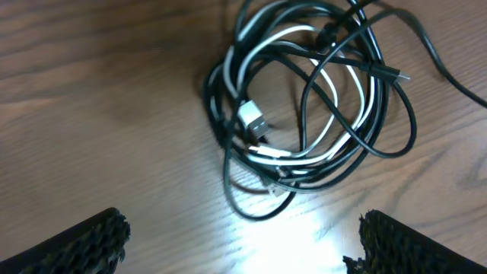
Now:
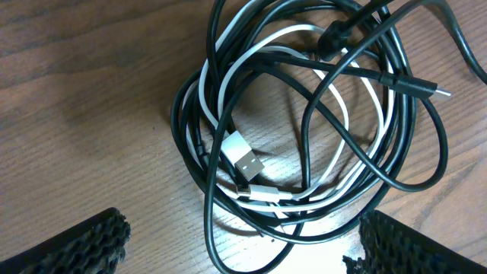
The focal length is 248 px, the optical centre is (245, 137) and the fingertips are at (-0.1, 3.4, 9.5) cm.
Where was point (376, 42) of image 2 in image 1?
[358, 39]
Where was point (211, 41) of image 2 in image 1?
[236, 33]
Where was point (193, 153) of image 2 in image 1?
[216, 117]
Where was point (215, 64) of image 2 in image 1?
[238, 50]
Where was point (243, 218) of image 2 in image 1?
[253, 168]
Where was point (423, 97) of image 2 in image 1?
[391, 81]
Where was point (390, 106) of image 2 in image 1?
[372, 94]
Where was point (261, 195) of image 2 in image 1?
[267, 150]
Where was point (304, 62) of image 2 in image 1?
[305, 54]
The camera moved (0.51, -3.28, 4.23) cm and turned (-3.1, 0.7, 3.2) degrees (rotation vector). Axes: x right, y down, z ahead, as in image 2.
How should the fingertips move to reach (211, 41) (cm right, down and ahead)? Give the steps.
Same point in image 1: (236, 33)
Lens distortion: small
With the camera's turn undone = (236, 33) rotated by (3.1, -0.7, -3.2) degrees = (226, 18)
Parallax in y = 18 - 41 = -23 px
Pixels from centre = 18 - 137 = -119 px
Depth = (focal length * move down - pixels from centre * move ahead) / parallax = (248 * (-3.28) - (-119) * 4.23) / (-23) = (-813.44 - (-503.37)) / (-23) = -310.07 / (-23) = 13.5 cm
Right of the camera = (x - centre x) * depth / focal length = (211 - 245) * 13.5 / 248 = -1.9 cm
Down from the camera = (y - centre y) * depth / focal length = (41 - 137) * 13.5 / 248 = -5.2 cm
Offset = (right, down, depth) - fingertips = (-1.9, -5.2, 13.5) - (-0.1, 3.4, 9.5) = (-1.8, -8.6, 4.0) cm
If I closed now, would that point be between the fingertips? no
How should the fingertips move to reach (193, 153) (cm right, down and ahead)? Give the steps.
Same point in image 1: (216, 117)
Lens distortion: small
With the camera's turn undone = (216, 117) rotated by (3.1, -0.7, -3.2) degrees = (211, 105)
Parallax in y = 105 - 153 = -48 px
Pixels from centre = 105 - 137 = -32 px
Depth = (focal length * move down - pixels from centre * move ahead) / parallax = (248 * (-3.28) - (-32) * 4.23) / (-48) = (-813.44 - (-135.36)) / (-48) = -678.08 / (-48) = 14.1 cm
Right of the camera = (x - centre x) * depth / focal length = (193 - 245) * 14.1 / 248 = -3.0 cm
Down from the camera = (y - centre y) * depth / focal length = (153 - 137) * 14.1 / 248 = 0.9 cm
Offset = (right, down, depth) - fingertips = (-3.0, 0.9, 14.1) - (-0.1, 3.4, 9.5) = (-2.9, -2.5, 4.6) cm
If I closed now, would that point be between the fingertips? no
